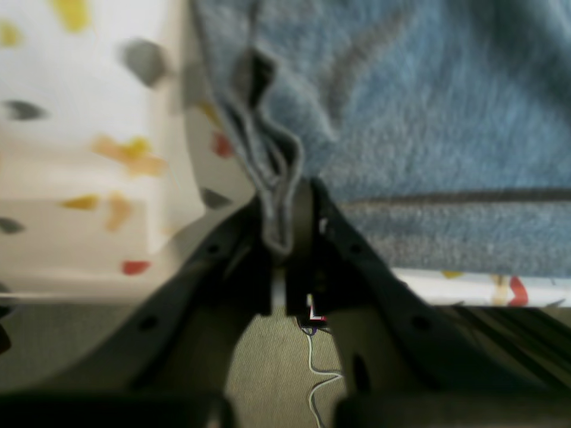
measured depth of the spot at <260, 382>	99 cm.
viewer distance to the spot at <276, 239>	10 cm.
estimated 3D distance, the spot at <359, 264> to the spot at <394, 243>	6 cm.
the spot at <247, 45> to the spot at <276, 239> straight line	6 cm.
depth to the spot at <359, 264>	8 cm.
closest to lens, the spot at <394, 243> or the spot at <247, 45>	The spot at <247, 45>.
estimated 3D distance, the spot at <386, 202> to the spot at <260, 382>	102 cm.
